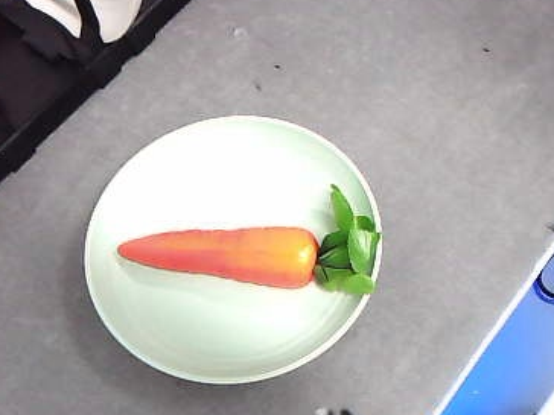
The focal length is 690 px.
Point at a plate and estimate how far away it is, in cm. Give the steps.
Pixel: (229, 172)
Endpoints: (207, 381), (254, 118)
Span in pixels = √((254 - 207)² + (381 - 118)²) = 267 px
Real span ≈ 19.4 cm
Depth = focal length × real span / span in pixels = 690 × 19.4 / 267 = 50.1 cm
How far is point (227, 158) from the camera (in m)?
0.507
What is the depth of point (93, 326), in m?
0.476
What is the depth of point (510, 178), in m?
0.508
